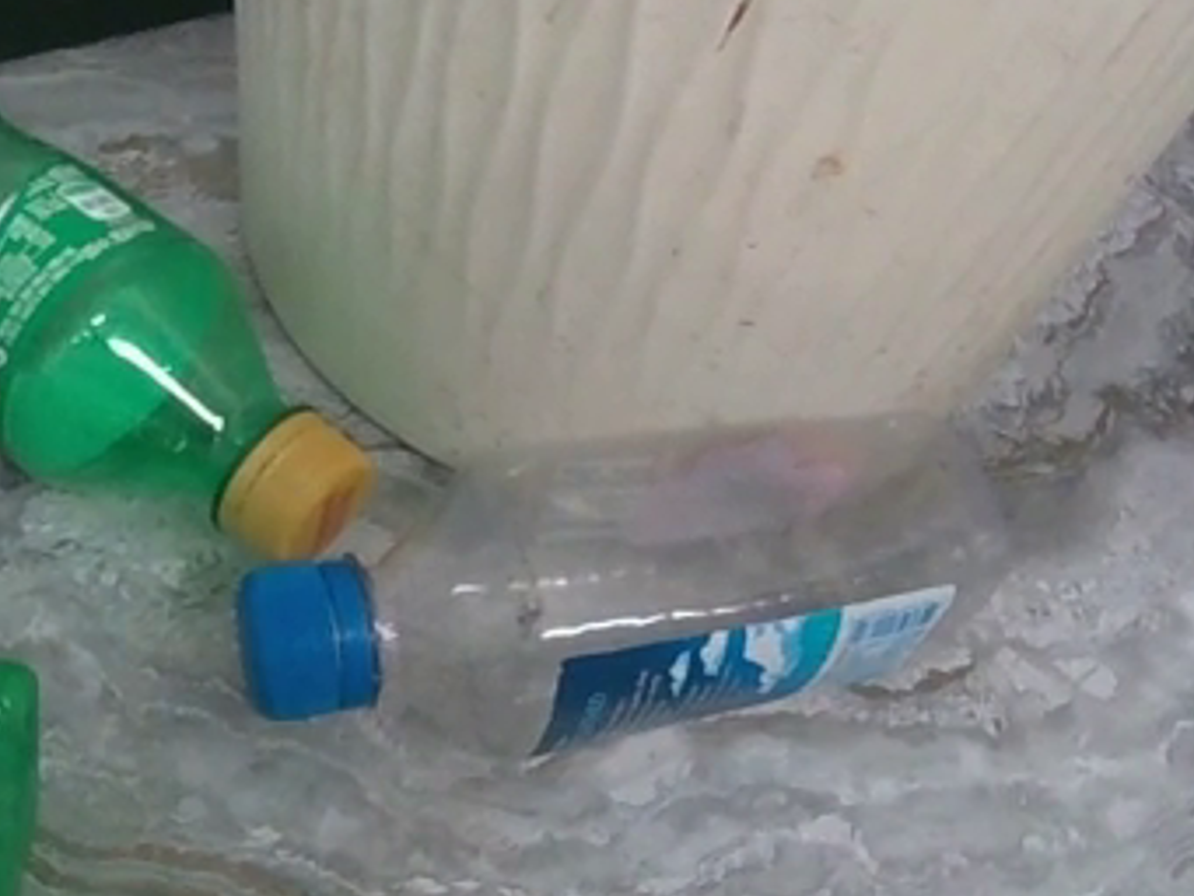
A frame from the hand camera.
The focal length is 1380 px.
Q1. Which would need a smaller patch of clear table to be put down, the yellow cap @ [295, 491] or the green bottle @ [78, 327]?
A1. the yellow cap

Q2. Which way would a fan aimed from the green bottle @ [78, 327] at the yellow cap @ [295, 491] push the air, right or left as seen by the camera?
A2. right

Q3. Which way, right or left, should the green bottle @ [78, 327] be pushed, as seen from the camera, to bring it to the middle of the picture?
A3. right

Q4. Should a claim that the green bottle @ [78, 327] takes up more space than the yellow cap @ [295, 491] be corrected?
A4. no

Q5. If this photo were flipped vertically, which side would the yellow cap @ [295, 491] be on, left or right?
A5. left

